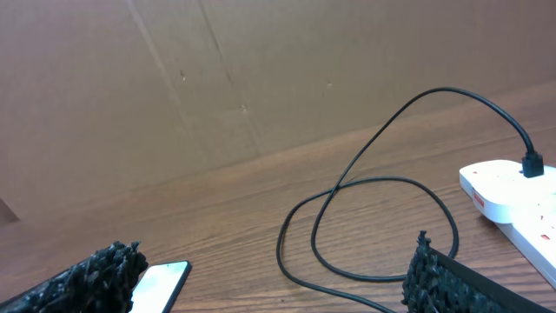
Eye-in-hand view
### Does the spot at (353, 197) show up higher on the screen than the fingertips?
Yep.

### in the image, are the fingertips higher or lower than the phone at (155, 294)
The fingertips are higher in the image.

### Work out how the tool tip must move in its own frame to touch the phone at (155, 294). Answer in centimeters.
Using the gripper's own axes, the move from the fingertips to the phone at (155, 294) is 15.9 cm to the left, 24.7 cm down and 18.5 cm forward.

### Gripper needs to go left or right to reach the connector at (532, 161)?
Right, no doubt.

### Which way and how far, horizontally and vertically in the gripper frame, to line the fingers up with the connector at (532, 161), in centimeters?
Move the gripper 23.0 cm to the right and 3.8 cm down.

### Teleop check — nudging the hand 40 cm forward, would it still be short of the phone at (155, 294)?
nope

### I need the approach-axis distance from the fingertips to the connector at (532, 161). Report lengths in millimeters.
157 mm forward.

